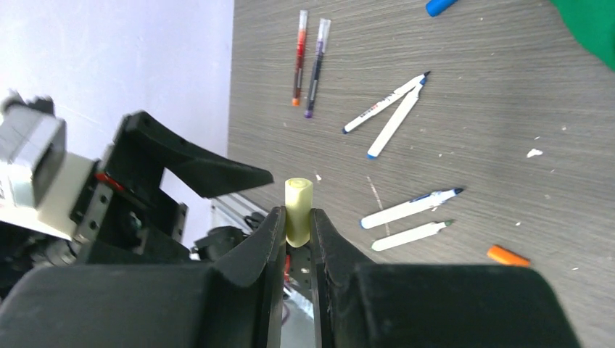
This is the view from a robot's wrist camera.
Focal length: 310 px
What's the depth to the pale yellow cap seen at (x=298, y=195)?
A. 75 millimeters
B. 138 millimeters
B
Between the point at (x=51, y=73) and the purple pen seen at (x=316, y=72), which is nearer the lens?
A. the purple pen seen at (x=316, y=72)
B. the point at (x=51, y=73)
A
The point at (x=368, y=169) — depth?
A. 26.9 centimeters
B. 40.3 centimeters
B
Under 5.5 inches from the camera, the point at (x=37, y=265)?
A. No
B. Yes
A
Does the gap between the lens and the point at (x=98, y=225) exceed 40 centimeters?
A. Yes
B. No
B
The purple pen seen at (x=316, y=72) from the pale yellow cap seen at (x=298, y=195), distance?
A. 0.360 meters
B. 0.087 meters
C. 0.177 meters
A
